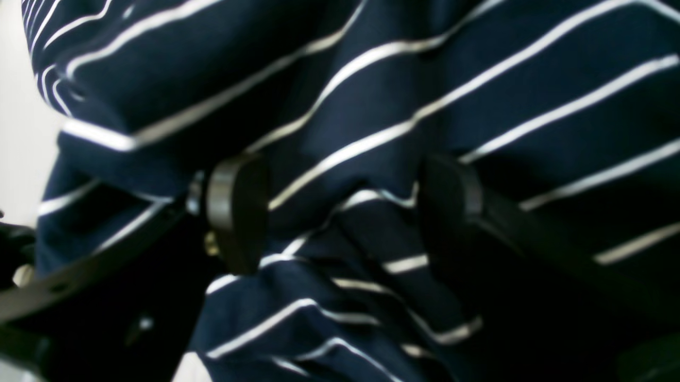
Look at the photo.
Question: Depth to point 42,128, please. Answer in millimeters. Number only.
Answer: 278

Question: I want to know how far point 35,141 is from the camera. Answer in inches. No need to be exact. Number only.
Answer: 11

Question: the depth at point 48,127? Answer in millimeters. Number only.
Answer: 273

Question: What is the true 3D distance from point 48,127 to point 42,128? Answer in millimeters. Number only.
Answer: 13

